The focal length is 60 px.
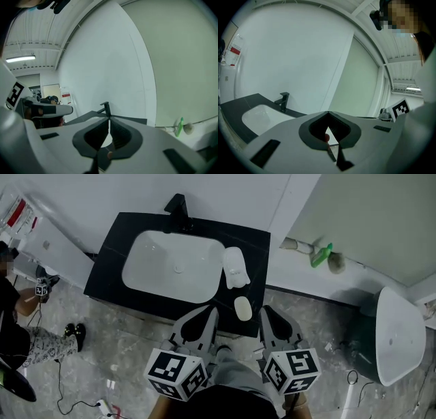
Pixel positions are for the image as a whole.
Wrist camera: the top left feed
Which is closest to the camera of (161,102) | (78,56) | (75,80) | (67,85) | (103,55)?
(161,102)

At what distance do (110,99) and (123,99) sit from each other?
0.14 meters

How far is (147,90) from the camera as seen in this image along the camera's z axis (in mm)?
394

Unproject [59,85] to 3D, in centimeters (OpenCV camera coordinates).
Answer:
(-256.1, -9.8, 237.4)

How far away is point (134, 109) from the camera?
472mm

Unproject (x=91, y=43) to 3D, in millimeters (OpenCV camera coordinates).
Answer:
(-265, -647, 710)

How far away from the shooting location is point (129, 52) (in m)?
0.44

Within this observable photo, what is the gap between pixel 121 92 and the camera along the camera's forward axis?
1.754 ft

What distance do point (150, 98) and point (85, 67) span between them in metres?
0.93

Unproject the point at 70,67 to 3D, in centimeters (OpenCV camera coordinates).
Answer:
(-96.5, -47.6, 122.8)

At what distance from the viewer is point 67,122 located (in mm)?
539

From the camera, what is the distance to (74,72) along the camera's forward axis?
110.1 centimetres

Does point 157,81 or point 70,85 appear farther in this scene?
point 70,85

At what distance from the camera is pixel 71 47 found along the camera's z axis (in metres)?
1.15

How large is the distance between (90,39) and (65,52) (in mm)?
1492

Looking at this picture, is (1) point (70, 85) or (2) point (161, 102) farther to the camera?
(1) point (70, 85)

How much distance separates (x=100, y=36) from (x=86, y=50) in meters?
0.33

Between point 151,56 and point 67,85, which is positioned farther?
point 67,85

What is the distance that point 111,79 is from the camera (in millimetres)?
577

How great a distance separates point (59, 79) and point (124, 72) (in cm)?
300.1

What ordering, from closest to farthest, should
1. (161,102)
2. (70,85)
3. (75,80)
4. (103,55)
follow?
(161,102) < (103,55) < (75,80) < (70,85)

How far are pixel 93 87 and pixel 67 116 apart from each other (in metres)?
1.02

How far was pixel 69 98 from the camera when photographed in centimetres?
116.9
